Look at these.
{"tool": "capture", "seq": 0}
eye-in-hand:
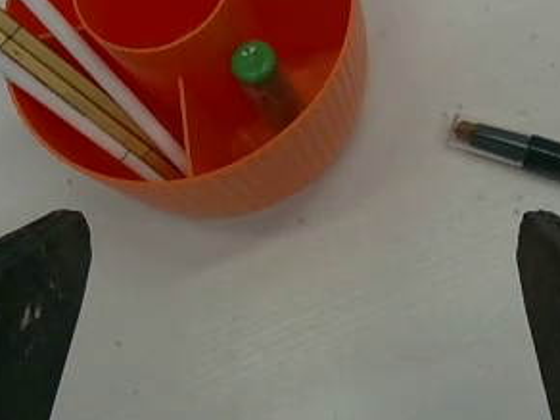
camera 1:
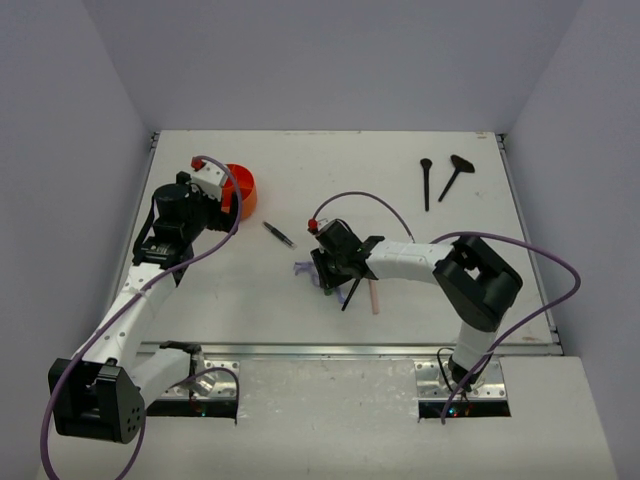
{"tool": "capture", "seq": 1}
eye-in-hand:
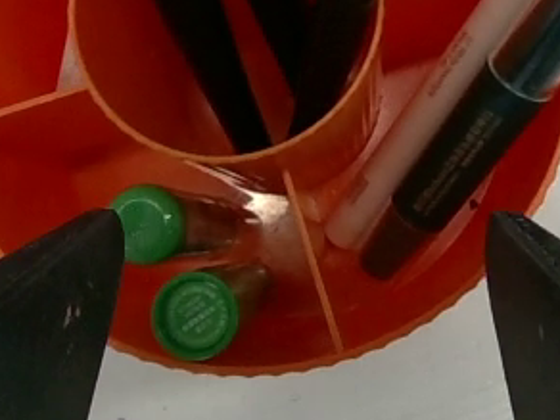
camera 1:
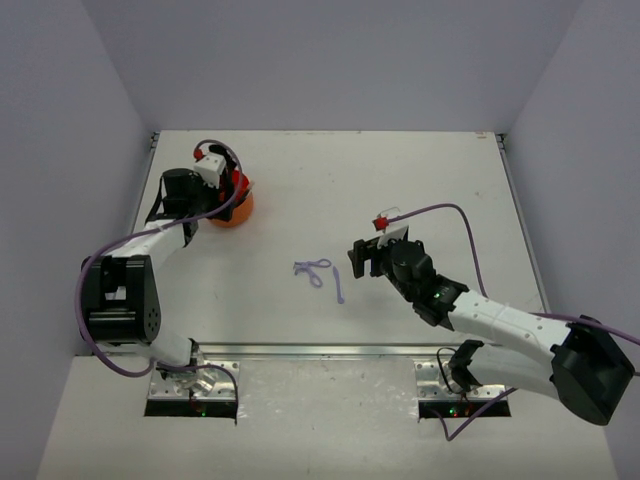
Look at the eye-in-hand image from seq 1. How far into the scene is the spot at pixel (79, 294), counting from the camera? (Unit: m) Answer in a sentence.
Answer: Seen from the camera, the spot at pixel (79, 294) lies at a depth of 0.129 metres.
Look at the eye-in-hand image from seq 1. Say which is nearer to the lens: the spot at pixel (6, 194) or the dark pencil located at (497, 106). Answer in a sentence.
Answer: In the comparison between the spot at pixel (6, 194) and the dark pencil located at (497, 106), the closer to the camera is the dark pencil located at (497, 106).
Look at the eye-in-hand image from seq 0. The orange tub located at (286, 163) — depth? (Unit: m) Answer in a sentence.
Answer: The camera is separated from the orange tub located at (286, 163) by 0.291 metres.
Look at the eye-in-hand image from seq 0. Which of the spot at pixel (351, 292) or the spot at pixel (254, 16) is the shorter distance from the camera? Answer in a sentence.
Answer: The spot at pixel (351, 292) and the spot at pixel (254, 16) differ in depth, and the closer of them is the spot at pixel (254, 16).
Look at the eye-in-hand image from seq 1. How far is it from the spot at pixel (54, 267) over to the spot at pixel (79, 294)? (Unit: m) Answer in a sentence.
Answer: Taking depth into account, the spot at pixel (54, 267) and the spot at pixel (79, 294) are 0.013 metres apart.
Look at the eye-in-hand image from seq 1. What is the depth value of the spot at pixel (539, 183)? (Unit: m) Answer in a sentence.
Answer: The camera's distance to the spot at pixel (539, 183) comes out to 0.157 metres.
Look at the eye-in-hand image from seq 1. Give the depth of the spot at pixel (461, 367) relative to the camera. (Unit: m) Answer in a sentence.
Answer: The z-distance from the camera to the spot at pixel (461, 367) is 0.247 metres.
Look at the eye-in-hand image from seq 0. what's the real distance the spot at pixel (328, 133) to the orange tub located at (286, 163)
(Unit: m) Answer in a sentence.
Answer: The direct distance between the spot at pixel (328, 133) and the orange tub located at (286, 163) works out to 0.023 metres.
